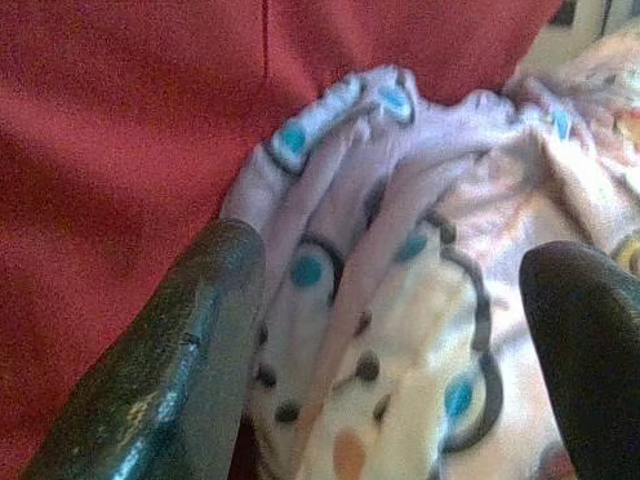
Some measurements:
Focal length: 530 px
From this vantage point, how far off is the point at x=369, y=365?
Depth: 32.1 centimeters.
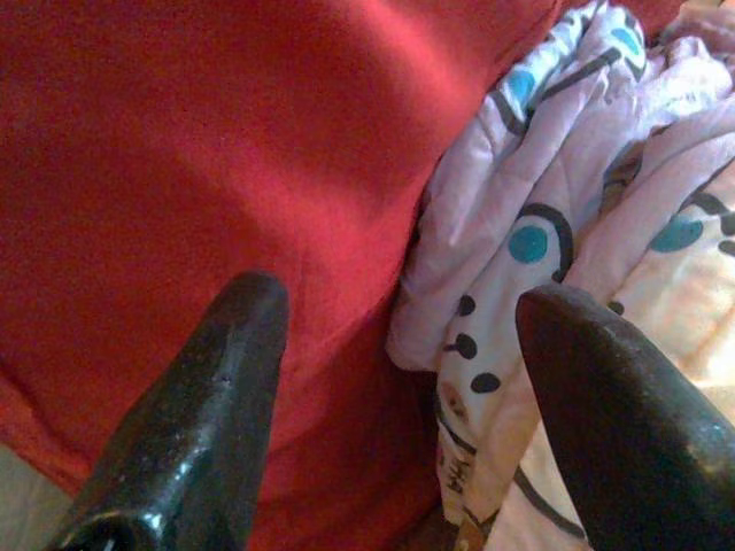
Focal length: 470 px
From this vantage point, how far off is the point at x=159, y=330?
Depth: 16.9 centimeters.
